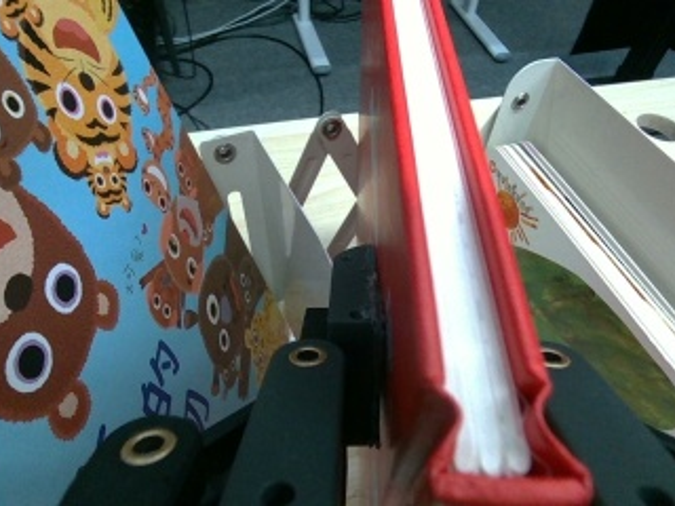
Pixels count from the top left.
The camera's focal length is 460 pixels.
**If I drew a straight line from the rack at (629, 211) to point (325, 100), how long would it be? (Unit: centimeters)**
148.7cm

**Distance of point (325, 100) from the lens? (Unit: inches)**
62.3in

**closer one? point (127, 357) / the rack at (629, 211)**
point (127, 357)

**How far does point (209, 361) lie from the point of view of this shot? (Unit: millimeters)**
177mm

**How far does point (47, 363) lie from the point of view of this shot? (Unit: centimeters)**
9.8cm

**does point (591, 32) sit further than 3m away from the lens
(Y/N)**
N

